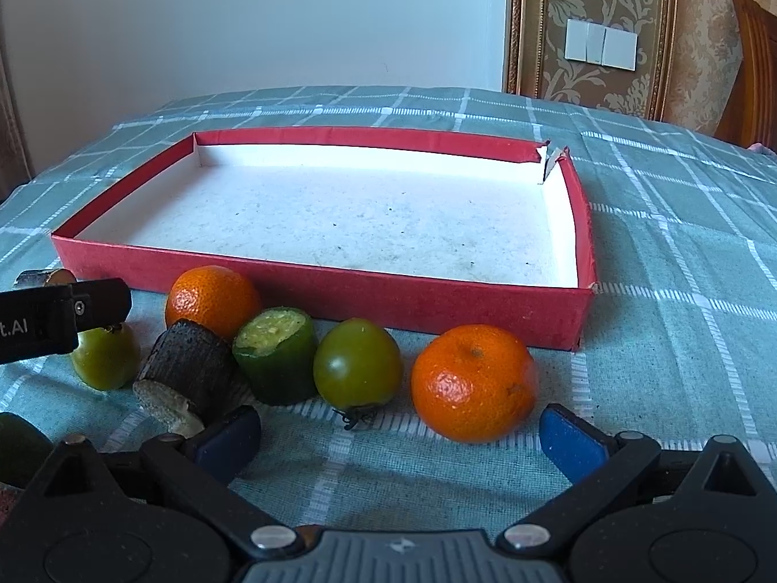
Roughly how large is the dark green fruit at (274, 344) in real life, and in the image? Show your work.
Physical size: about 3.7 cm
Edge pixels: (274, 308), (274, 404)
Size in pixels = 404 - 308 = 96 px
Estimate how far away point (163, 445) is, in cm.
8.1
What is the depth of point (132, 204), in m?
0.283
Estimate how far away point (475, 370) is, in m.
0.138
